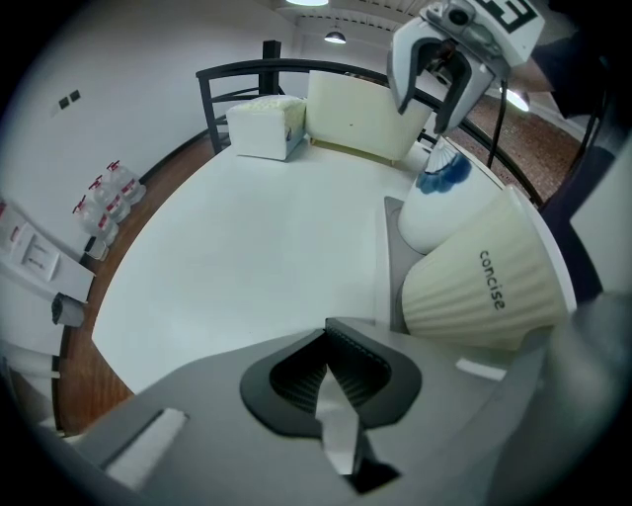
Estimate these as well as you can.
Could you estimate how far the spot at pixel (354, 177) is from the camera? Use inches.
8.3in
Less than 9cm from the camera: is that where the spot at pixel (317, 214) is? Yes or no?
No
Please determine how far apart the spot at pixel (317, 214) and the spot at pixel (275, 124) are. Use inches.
5.6in
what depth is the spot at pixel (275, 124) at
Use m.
0.160m
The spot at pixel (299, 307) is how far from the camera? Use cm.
10.9cm
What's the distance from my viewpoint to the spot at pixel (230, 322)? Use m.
0.095m
